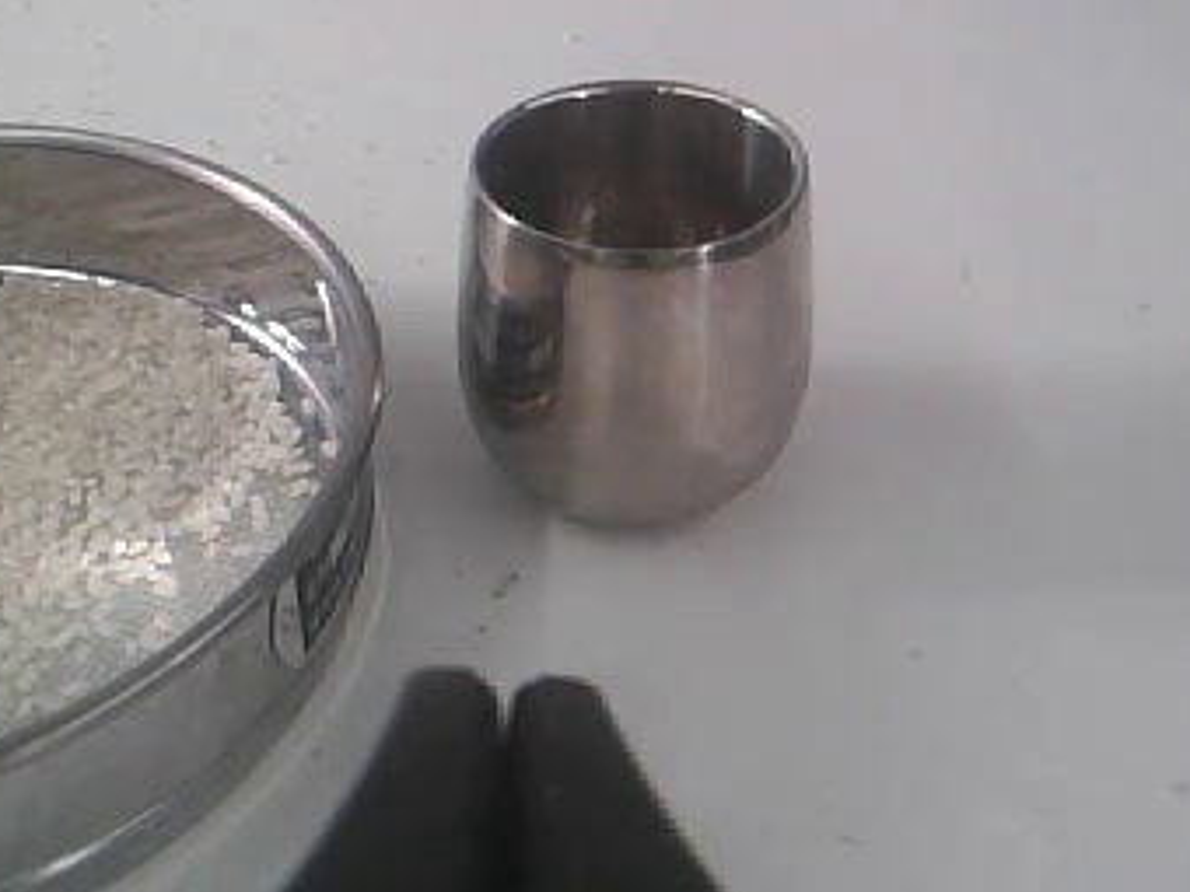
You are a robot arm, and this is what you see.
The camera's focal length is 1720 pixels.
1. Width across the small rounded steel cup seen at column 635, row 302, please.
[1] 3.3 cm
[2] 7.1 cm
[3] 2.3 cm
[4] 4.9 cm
2
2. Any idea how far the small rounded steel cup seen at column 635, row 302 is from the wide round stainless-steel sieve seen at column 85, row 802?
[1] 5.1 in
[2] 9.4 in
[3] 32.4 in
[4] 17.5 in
1
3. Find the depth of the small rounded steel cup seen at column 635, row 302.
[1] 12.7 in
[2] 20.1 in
1
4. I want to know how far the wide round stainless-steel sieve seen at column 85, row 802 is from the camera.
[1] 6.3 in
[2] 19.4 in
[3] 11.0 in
3
